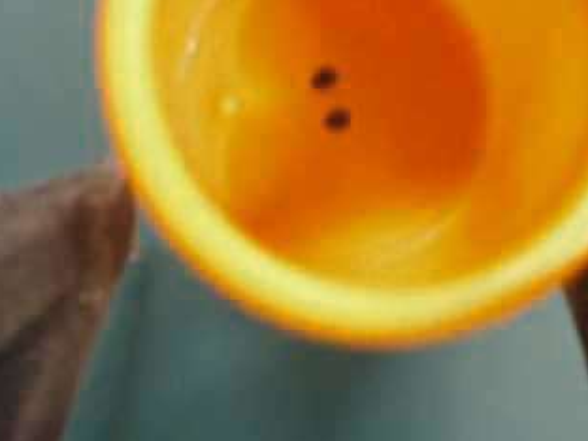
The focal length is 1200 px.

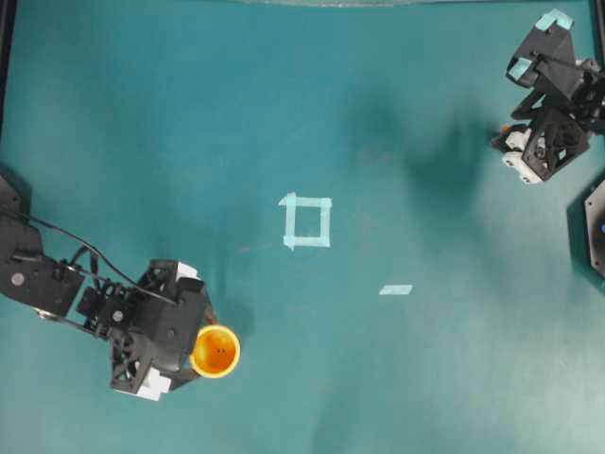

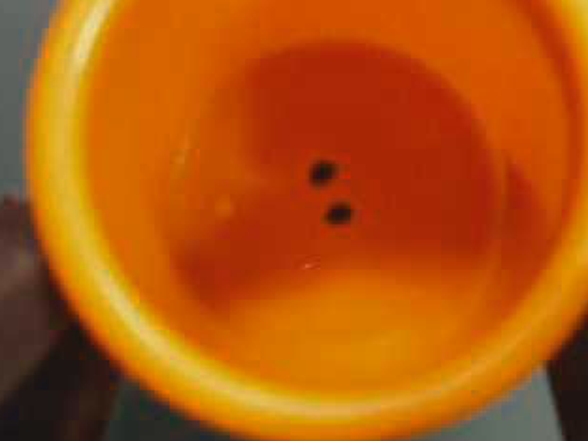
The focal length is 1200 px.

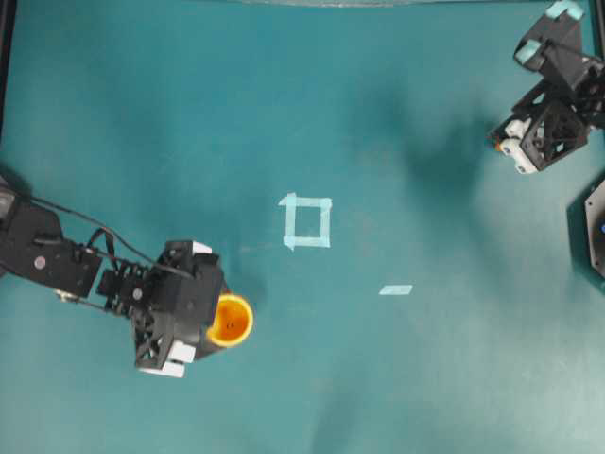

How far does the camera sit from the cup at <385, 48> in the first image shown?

about 17.6 cm

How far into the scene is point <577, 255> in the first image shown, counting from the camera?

about 12.5 cm

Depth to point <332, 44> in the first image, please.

about 17.5 cm

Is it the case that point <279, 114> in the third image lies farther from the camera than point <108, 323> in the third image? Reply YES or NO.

YES

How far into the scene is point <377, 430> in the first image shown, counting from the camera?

about 18.3 cm

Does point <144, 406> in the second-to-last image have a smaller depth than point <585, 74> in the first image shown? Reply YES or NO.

NO

